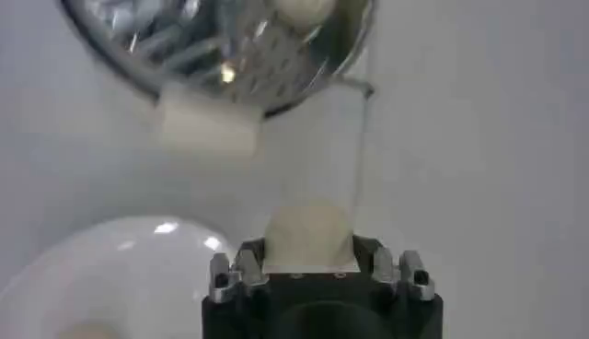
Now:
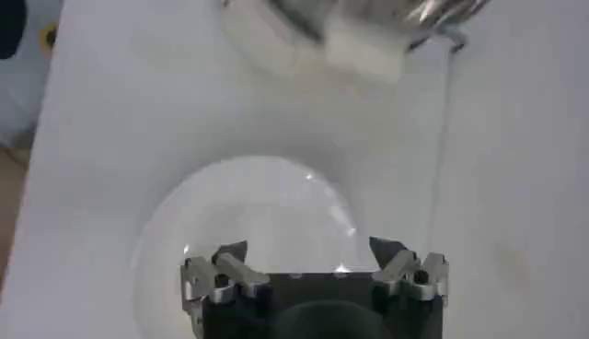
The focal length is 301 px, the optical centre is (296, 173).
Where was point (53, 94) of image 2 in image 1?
out of view
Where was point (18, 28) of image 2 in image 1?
out of view
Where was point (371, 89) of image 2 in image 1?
[276, 137]
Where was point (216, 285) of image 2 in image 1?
on the gripper
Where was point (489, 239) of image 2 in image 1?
hidden
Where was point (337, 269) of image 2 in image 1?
hidden
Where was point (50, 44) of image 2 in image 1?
out of view
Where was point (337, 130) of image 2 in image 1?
[237, 182]
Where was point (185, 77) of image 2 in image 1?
[51, 134]
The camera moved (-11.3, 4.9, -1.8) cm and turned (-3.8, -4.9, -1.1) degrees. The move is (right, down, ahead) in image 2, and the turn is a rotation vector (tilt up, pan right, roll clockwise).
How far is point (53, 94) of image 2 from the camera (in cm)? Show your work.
In image 1: out of view, so can't triangulate
Estimated depth ≈ 33.5 cm
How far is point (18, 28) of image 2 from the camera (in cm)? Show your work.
In image 1: out of view, so can't triangulate
Estimated depth ≈ 71.0 cm
